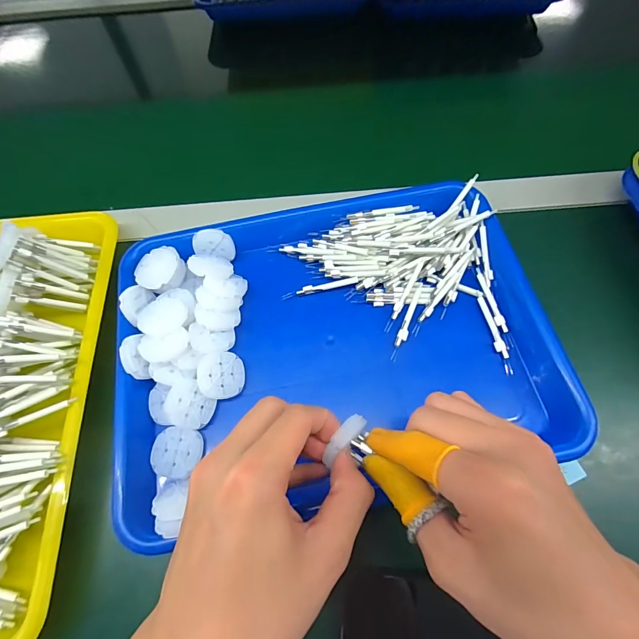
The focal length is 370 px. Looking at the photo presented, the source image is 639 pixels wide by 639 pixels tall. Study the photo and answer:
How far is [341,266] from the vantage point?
323 mm

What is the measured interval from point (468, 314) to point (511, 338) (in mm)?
38

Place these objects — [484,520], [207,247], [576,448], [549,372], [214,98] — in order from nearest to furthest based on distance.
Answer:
[484,520] → [576,448] → [549,372] → [207,247] → [214,98]

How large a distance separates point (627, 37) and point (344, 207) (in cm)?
167.9

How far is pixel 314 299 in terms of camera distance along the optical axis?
32.0 centimetres

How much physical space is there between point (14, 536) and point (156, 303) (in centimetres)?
18.1

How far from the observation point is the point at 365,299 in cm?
31.8

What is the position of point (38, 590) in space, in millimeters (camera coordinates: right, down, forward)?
(-170, 165, 224)

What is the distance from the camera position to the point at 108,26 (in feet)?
3.12

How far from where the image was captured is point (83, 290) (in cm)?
31.0

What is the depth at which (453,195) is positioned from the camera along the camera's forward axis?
1.118ft

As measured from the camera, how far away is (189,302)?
30.1cm

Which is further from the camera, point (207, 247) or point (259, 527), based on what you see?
point (207, 247)

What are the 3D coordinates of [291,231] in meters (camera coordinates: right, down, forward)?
(-0.026, -0.083, 0.345)

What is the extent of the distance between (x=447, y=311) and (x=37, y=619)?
13.49 inches

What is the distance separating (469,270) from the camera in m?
0.33

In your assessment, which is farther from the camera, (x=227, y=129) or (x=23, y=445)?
(x=227, y=129)

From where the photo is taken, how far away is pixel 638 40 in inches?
49.82

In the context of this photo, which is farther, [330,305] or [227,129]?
[227,129]

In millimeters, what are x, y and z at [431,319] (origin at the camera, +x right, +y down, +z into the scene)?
(94, 0, 308)

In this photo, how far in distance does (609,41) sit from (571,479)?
1804 millimetres

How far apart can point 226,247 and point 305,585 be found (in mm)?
254

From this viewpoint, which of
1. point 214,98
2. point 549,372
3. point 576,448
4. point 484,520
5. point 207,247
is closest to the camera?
point 484,520
